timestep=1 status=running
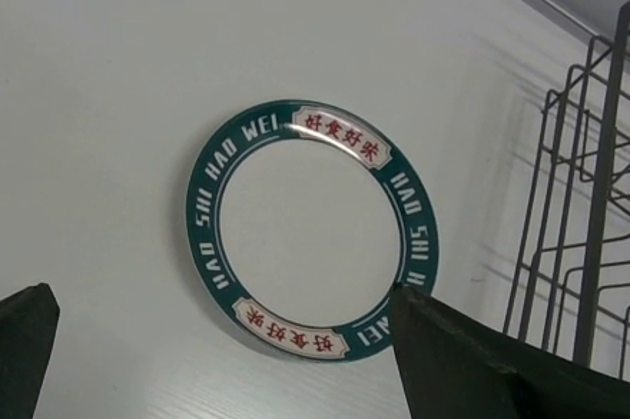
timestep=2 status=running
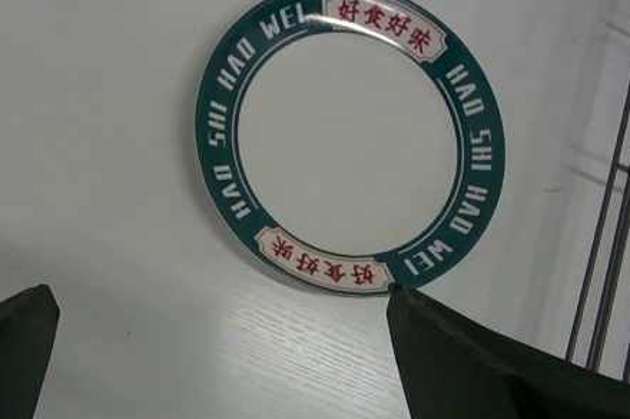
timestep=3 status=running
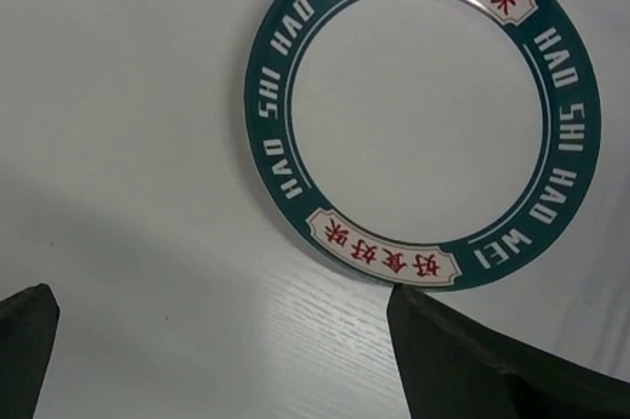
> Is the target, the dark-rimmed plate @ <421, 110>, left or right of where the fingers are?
Right
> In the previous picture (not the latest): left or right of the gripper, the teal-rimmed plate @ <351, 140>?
Right
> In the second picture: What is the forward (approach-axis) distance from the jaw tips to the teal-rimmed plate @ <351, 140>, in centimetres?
~16.3 cm
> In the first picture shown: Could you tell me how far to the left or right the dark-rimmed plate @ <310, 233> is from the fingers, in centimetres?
Right 5.2 cm
